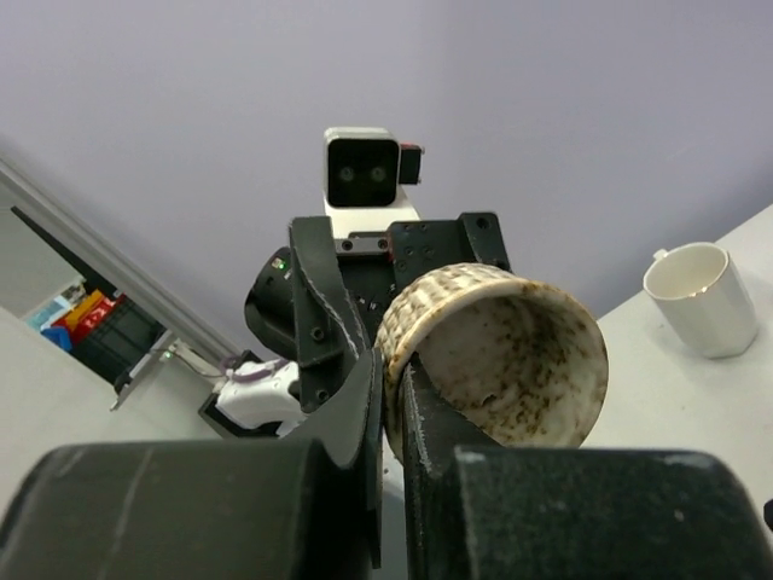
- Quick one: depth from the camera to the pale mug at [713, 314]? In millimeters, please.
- 474mm
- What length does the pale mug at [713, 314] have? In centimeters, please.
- 12.5cm
